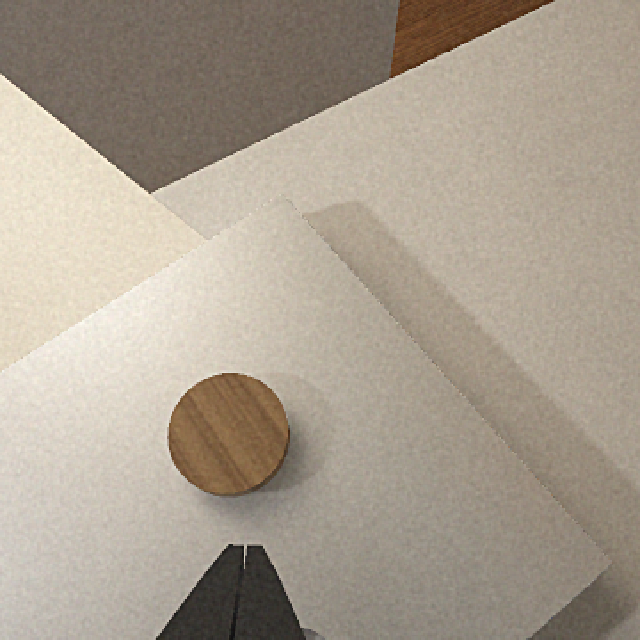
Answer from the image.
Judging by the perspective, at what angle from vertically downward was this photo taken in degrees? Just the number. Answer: 24
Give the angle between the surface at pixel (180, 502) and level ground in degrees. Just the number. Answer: 0
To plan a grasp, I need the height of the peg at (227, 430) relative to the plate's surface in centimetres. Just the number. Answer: 1.1
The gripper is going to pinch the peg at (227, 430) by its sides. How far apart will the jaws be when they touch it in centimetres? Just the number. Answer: 4.8
